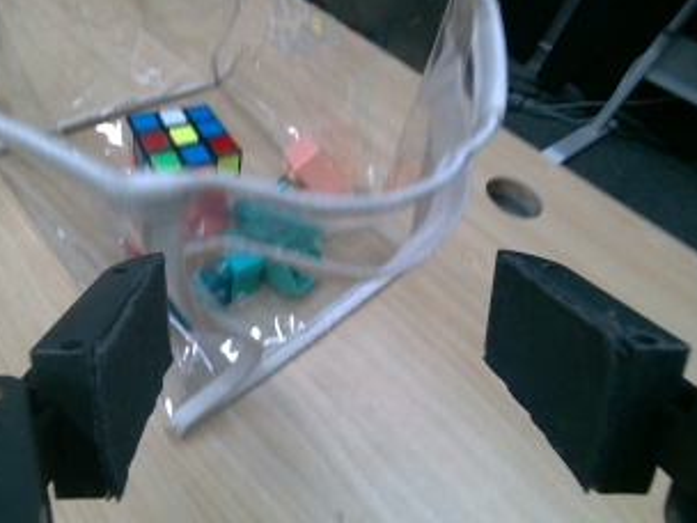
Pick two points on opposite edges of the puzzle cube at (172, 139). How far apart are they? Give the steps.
Actual span ≈ 5.8 cm
Edges: (134, 139), (232, 139)
Apparent span = 232 - 134 = 98 px
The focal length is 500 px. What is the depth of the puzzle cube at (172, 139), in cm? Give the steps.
Depth = focal length × actual span / apparent span = 500 × 5.8 / 98 = 29.6 cm
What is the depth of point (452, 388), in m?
0.29
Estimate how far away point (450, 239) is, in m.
0.37
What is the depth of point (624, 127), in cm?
183.7
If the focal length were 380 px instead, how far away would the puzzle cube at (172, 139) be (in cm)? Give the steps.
Depth = focal length × actual span / apparent span = 380 × 5.8 / 98 = 22.5 cm
